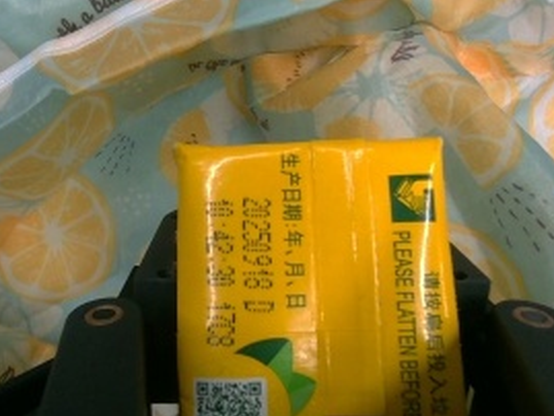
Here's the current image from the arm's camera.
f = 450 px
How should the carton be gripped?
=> Gently by its sides, without squeezing hard.
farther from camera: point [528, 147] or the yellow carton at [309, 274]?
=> Point [528, 147] is further.
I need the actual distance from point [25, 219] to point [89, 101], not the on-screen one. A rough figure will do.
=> About 66mm, straight-line.
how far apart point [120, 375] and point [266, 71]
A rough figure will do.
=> About 118mm apart.
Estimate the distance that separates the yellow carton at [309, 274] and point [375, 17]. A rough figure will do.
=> Roughly 100mm.
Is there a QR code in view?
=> Yes, there is a QR code near the bottom of the photo.
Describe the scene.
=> A yellow carton with printed Chinese and English text sits between the black jaws of a gripper. Behind it is wrinkled light blue fabric or sheeting patterned with orange citrus slices.
